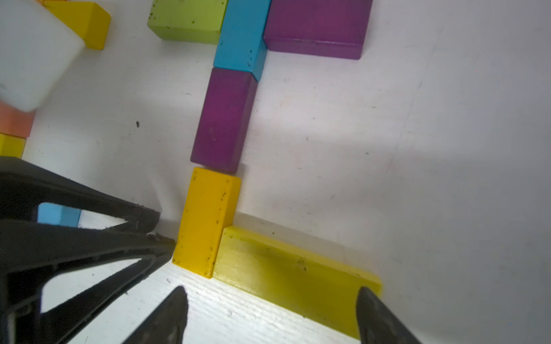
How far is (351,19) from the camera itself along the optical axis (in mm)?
127

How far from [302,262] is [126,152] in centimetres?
15.0

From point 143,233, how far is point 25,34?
11.1 cm

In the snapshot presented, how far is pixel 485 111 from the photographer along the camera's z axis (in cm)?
12.2

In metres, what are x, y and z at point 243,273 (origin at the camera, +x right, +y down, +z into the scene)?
(-0.019, 0.055, 0.130)

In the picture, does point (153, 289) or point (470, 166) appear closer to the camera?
point (470, 166)

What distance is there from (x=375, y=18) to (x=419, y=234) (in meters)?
0.12

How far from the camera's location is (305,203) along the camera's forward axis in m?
0.14

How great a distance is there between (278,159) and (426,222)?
8.8 centimetres

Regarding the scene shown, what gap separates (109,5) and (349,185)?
0.789ft

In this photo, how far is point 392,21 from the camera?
136mm

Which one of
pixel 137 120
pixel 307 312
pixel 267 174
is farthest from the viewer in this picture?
pixel 137 120

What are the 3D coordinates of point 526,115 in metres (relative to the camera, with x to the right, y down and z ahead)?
(0.126, -0.027, 0.118)

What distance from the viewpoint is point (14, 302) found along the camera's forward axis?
0.08 m

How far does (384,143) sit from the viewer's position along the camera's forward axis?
131mm

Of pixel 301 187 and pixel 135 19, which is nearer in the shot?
pixel 301 187

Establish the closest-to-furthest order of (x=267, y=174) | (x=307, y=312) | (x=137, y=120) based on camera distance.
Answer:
(x=307, y=312)
(x=267, y=174)
(x=137, y=120)

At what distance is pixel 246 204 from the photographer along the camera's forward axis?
146mm

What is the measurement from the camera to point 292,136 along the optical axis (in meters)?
0.14

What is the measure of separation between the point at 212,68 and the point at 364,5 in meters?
0.10

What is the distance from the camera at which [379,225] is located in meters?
0.13

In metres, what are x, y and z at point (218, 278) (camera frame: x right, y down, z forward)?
(-0.034, 0.059, 0.133)
